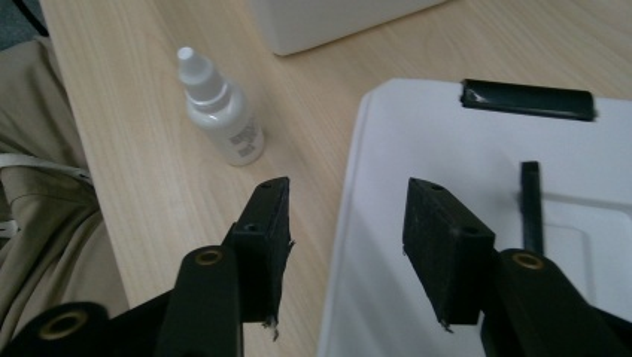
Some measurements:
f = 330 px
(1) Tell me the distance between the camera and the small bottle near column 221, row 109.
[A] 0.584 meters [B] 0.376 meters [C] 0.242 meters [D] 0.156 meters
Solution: D
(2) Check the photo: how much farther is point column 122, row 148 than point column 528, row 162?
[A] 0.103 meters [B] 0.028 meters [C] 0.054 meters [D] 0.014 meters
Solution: C
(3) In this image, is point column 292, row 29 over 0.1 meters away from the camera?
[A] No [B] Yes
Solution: B
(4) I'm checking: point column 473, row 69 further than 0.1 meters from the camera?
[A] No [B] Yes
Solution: B
